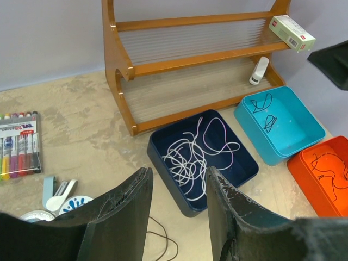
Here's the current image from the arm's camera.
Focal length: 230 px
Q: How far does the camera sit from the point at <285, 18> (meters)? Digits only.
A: 0.591
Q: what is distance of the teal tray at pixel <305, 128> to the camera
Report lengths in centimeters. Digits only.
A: 64.0
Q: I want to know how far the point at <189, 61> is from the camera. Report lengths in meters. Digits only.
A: 0.475
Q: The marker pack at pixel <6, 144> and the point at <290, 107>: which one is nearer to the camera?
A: marker pack at pixel <6, 144>
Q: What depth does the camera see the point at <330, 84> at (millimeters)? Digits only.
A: 673
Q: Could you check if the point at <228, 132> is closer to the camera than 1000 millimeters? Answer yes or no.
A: Yes
